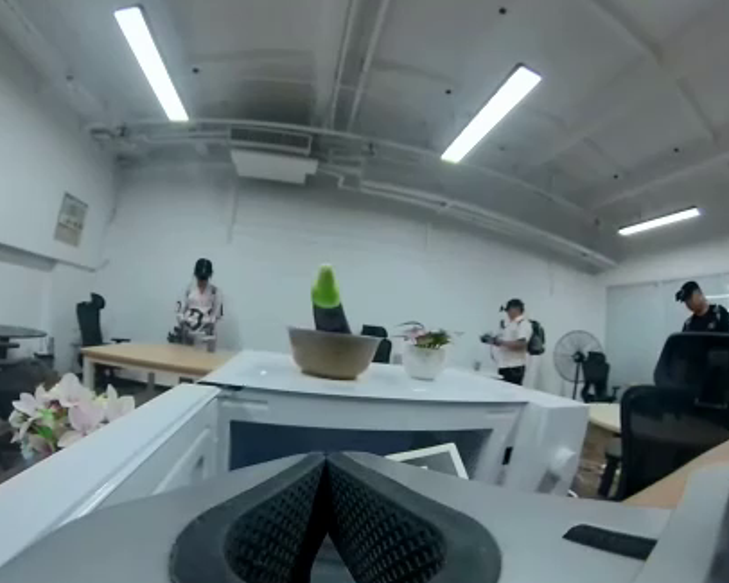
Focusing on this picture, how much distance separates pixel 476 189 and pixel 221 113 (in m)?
3.756

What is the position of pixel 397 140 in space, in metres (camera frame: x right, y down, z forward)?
(0.499, -2.075, 3.594)

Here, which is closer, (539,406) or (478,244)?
(539,406)

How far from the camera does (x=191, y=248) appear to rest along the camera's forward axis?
3.109 m

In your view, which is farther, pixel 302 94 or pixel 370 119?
pixel 370 119

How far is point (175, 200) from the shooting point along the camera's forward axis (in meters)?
3.118

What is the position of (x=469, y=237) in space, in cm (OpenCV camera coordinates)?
(158.7, -82.1, 408.4)

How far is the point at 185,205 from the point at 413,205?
318.9 centimetres

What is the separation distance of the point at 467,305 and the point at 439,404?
3929 millimetres

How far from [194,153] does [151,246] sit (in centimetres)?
149.0

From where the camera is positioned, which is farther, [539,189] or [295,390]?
[539,189]

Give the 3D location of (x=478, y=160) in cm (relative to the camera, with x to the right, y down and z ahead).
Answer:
(172.2, -195.1, 386.6)

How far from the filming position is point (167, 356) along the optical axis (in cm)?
153.2

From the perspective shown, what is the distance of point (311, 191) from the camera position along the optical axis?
360.3 centimetres

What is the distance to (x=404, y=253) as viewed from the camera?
379.9cm

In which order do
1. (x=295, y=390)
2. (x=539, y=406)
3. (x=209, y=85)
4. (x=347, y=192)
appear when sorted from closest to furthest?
(x=295, y=390) → (x=539, y=406) → (x=209, y=85) → (x=347, y=192)

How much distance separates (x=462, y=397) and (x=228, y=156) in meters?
4.154

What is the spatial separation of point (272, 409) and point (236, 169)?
4019 millimetres

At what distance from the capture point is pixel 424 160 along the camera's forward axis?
3.861 metres

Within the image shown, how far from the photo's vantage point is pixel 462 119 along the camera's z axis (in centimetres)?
310.3

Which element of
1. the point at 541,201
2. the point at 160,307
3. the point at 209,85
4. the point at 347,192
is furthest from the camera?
the point at 541,201

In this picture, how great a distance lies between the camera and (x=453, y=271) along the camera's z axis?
155.25 inches

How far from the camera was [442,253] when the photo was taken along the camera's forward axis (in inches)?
155.03
